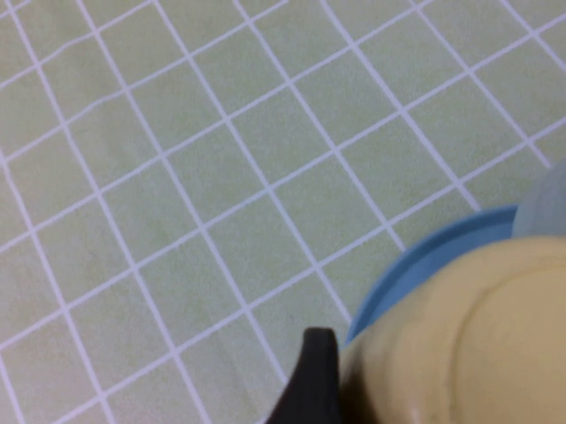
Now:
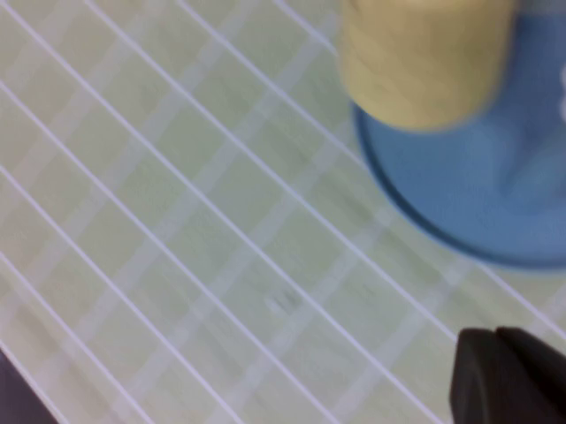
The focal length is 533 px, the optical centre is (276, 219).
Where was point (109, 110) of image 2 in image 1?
[35, 246]
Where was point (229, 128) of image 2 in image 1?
[166, 317]
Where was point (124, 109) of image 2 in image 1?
[52, 251]
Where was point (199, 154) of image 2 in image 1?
[119, 337]
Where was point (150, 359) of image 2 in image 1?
out of view
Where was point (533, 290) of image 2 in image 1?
out of view
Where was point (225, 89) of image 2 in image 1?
[179, 266]
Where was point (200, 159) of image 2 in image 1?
[117, 345]
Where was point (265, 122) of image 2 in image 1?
[212, 324]
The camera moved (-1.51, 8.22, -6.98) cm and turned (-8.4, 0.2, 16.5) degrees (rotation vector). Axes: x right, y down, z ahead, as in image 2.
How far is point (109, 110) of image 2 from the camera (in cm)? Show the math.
In image 1: (35, 246)
Lens distortion: small
Without the rotation = (35, 246) rotated by (8.4, -0.2, -16.5) degrees = (41, 236)
Parallax in y = 236 - 110 = 126 px
Pixels from centre = 236 - 219 = 17 px
Depth = (focal length * move down - pixels from centre * move ahead) / parallax = (533 * 8.22 - 17 * (-6.98)) / 126 = (4381.26 - (-118.66)) / 126 = 4499.92 / 126 = 35.7 cm
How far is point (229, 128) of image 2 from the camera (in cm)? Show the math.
In image 1: (166, 317)
Lens distortion: small
Without the rotation = (166, 317) rotated by (8.4, -0.2, -16.5) degrees = (187, 266)
Parallax in y = 266 - 128 = 138 px
Pixels from centre = 266 - 219 = 47 px
Depth = (focal length * move down - pixels from centre * move ahead) / parallax = (533 * 8.22 - 47 * (-6.98)) / 138 = (4381.26 - (-328.06)) / 138 = 4709.32 / 138 = 34.1 cm
